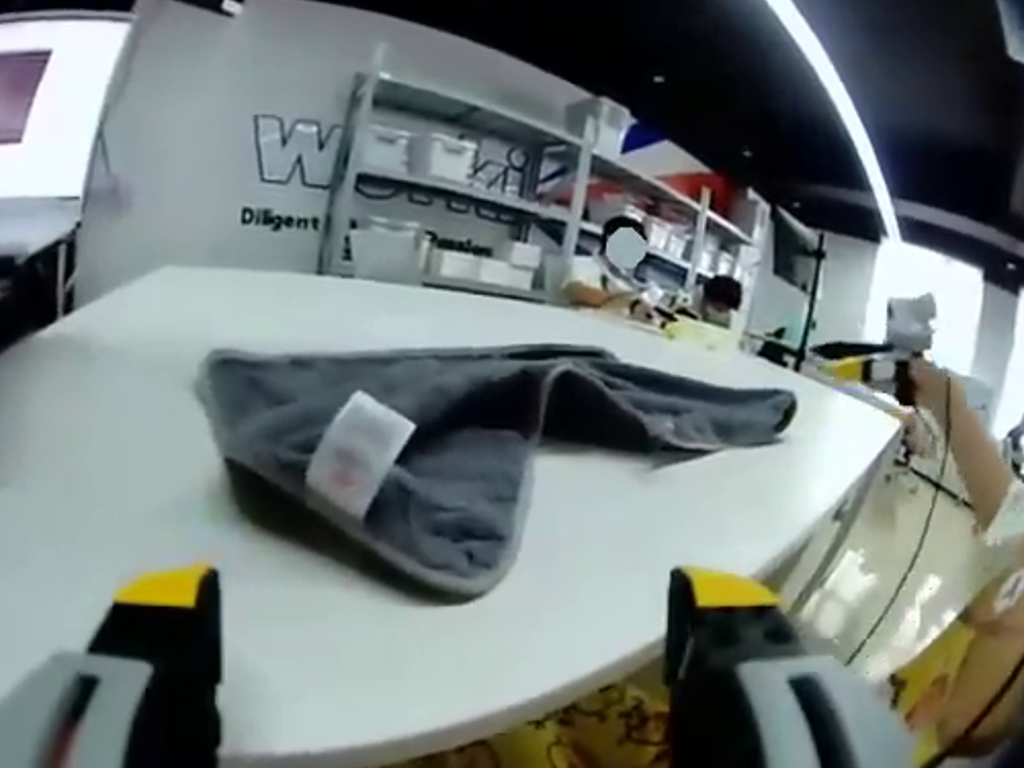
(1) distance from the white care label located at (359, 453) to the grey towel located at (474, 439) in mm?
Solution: 147 mm.
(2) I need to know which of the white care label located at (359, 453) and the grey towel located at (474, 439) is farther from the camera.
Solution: The grey towel.
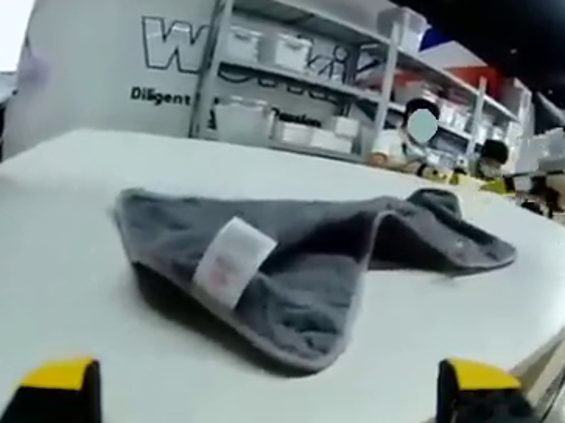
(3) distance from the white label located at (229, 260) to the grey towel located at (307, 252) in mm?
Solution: 150 mm.
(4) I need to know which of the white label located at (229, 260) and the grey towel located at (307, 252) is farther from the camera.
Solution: The grey towel.
